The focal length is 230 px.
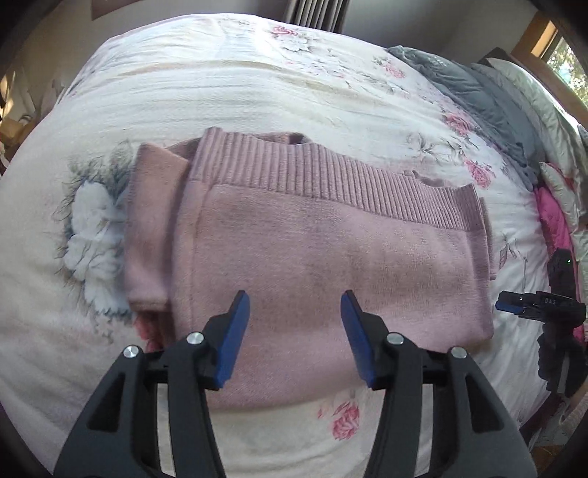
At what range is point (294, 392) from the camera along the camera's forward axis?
16.1cm

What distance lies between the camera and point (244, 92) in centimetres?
28.0

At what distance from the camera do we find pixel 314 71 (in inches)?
16.24

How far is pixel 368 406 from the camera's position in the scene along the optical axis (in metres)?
0.179

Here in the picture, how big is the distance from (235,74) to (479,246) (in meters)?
0.505

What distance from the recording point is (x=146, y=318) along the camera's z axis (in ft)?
0.509

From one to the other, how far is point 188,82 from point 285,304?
1.184ft

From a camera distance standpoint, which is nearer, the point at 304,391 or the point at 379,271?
the point at 304,391

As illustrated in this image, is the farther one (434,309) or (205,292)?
(434,309)

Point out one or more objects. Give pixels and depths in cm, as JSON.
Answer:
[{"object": "folded pink sweater", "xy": [312, 250], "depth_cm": 19.7}, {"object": "floral bedspread", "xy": [257, 85], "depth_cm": 29.6}]

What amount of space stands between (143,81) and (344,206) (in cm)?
39.1

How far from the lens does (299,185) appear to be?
21.7cm

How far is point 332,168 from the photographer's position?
23.5 cm

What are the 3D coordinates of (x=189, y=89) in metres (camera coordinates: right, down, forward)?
(-0.162, -0.232, 0.259)

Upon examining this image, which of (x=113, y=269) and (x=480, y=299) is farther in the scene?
(x=480, y=299)

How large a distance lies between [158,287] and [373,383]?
15.7cm

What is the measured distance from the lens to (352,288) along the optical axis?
8.20 inches

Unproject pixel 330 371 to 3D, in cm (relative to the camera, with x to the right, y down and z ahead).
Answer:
(3.2, 11.9, 18.1)
